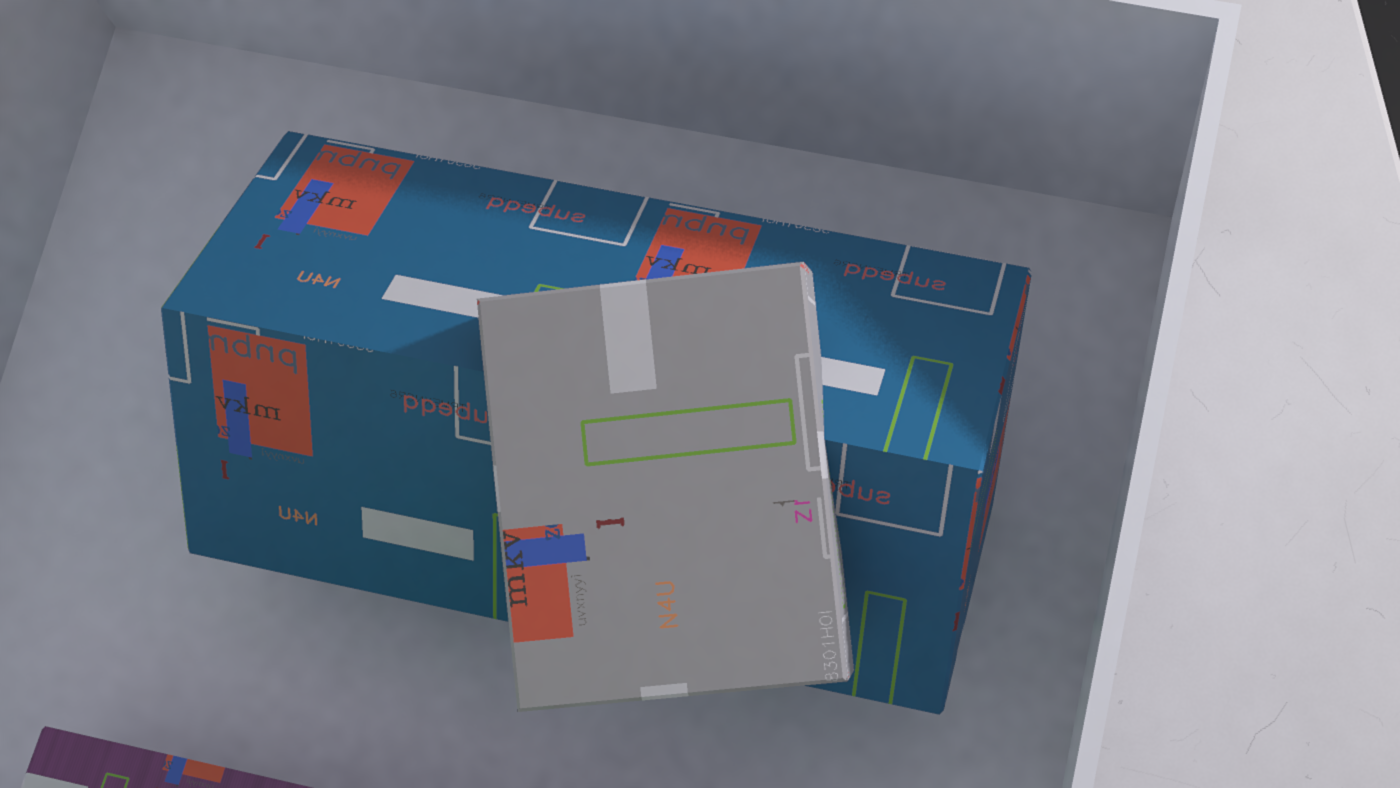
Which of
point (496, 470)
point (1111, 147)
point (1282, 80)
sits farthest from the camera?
point (1282, 80)

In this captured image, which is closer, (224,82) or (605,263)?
(605,263)

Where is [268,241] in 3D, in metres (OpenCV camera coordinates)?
(-0.099, -0.035, 0.559)

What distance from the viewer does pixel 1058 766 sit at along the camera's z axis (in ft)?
1.940

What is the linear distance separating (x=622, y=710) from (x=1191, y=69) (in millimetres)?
207

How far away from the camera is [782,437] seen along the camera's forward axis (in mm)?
507

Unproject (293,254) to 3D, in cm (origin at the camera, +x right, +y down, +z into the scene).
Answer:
(-9.2, -3.2, 55.5)

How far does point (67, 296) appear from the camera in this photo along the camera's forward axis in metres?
0.653

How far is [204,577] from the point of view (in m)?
0.627

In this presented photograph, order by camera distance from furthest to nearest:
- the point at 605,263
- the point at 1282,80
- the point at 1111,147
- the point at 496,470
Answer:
1. the point at 1282,80
2. the point at 1111,147
3. the point at 605,263
4. the point at 496,470

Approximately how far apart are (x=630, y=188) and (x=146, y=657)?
0.571 feet

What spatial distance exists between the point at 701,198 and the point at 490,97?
0.213ft

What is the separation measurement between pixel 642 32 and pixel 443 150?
0.084 meters

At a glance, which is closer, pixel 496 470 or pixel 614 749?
pixel 496 470

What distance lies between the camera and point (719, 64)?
0.603 meters

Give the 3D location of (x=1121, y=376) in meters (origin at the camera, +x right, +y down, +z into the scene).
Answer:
(0.107, -0.004, 0.618)

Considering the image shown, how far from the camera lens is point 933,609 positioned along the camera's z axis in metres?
0.536

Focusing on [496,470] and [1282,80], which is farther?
[1282,80]

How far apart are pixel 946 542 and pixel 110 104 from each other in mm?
282

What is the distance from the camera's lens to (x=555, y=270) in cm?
55.5

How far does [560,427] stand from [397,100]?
17.9cm

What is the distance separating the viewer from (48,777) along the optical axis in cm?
57.5

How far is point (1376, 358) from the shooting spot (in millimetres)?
616
